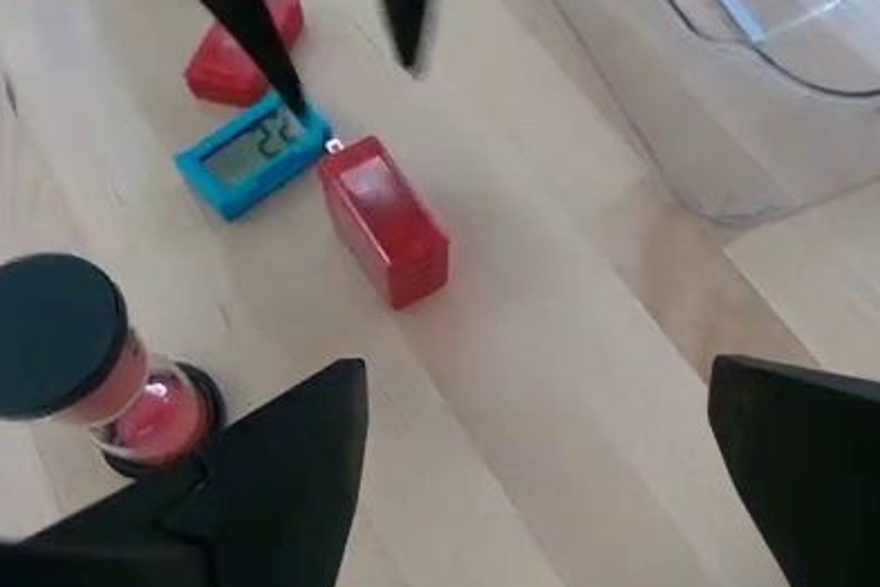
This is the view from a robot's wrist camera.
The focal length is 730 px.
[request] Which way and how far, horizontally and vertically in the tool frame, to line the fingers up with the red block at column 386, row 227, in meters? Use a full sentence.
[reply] The in-plane displacement from the gripper axis to the red block at column 386, row 227 amounts to 0.047 m left and 0.028 m down.
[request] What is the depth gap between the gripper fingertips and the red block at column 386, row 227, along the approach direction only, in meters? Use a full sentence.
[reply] Along where the gripper points, the separation between its tips and the red block at column 386, row 227 is 0.170 m.
